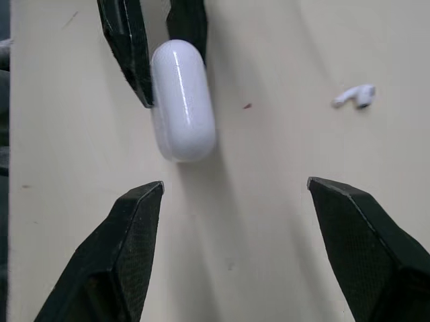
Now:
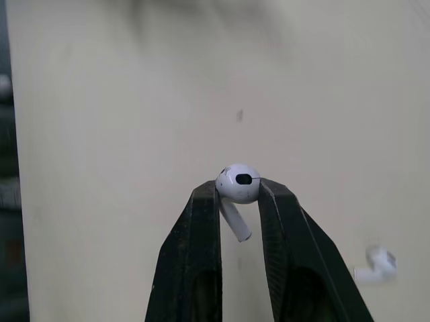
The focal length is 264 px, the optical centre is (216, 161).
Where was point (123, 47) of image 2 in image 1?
out of view
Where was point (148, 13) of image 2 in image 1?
out of view
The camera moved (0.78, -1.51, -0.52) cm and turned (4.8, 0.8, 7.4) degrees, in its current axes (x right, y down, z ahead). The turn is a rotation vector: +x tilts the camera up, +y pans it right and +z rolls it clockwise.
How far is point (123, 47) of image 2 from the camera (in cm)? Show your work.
Same point in image 1: out of view, so can't triangulate
Depth by eye ≈ 23.9 cm
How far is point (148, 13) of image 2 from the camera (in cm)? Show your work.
Same point in image 1: out of view, so can't triangulate
Depth by eye ≈ 25.6 cm
